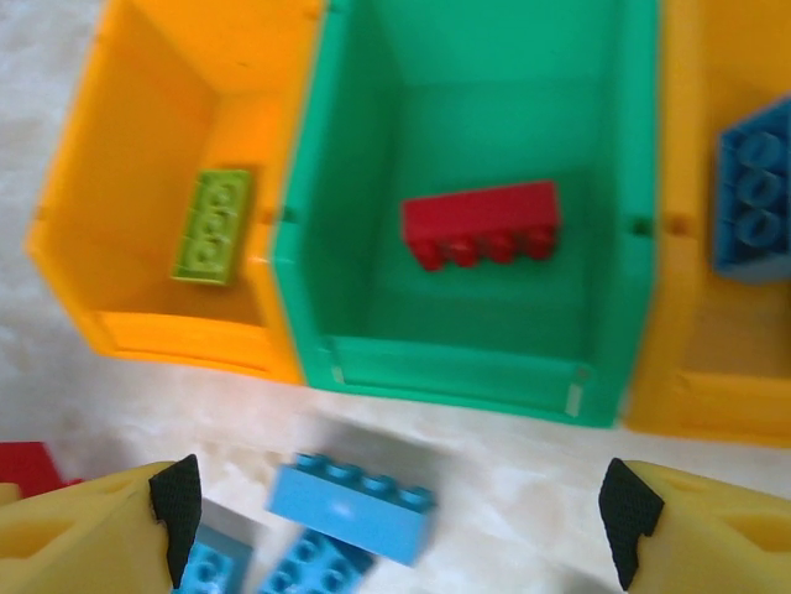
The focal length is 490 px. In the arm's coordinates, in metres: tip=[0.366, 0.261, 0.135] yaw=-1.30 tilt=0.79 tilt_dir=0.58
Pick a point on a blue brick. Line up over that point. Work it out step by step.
Blue brick: at (754, 186)
Going straight down, the gripper lands at: (482, 465)
Error right in the image ≈ 0.111 m
Error up in the image ≈ 0.100 m
Image right, in the arm's axes = (cos(yaw), sin(yaw)) = (cos(-1.30), sin(-1.30)) = (0.267, -0.964)
Image up, in the arm's axes = (-sin(yaw), cos(yaw)) = (0.964, 0.267)
Move = error right × image right + error up × image up = 0.111 × (0.267, -0.964) + 0.100 × (0.964, 0.267) = (0.126, -0.080) m
New position = tip + move = (0.366, 0.261) + (0.126, -0.080) = (0.492, 0.181) m
Length of the move = √(0.126² + (-0.080)²) = 0.149 m
Lined up to begin with (within 0.02 m)? 0.149 ≥ 0.02, so no
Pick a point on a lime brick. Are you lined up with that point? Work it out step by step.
Lime brick: at (213, 225)
Going straight down, the gripper lands at: (482, 465)
Error right in the image ≈ -0.140 m
Error up in the image ≈ 0.125 m
Image right, in the arm's axes = (cos(yaw), sin(yaw)) = (cos(-1.30), sin(-1.30)) = (0.267, -0.964)
Image up, in the arm's axes = (-sin(yaw), cos(yaw)) = (0.964, 0.267)
Move = error right × image right + error up × image up = -0.140 × (0.267, -0.964) + 0.125 × (0.964, 0.267) = (0.083, 0.168) m
New position = tip + move = (0.366, 0.261) + (0.083, 0.168) = (0.449, 0.429) m
Length of the move = √(0.083² + 0.168²) = 0.187 m
Lined up (within 0.02 m)? 0.187 ≥ 0.02, so no
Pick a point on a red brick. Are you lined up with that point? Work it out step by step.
Red brick: at (482, 223)
Going straight down, the gripper lands at: (482, 465)
Error right in the image ≈ 0.009 m
Error up in the image ≈ 0.094 m
Image right, in the arm's axes = (cos(yaw), sin(yaw)) = (cos(-1.30), sin(-1.30)) = (0.267, -0.964)
Image up, in the arm's axes = (-sin(yaw), cos(yaw)) = (0.964, 0.267)
Move = error right × image right + error up × image up = 0.009 × (0.267, -0.964) + 0.094 × (0.964, 0.267) = (0.093, 0.016) m
New position = tip + move = (0.366, 0.261) + (0.093, 0.016) = (0.459, 0.277) m
Length of the move = √(0.093² + 0.016²) = 0.094 m
Lined up (within 0.02 m)? 0.094 ≥ 0.02, so no
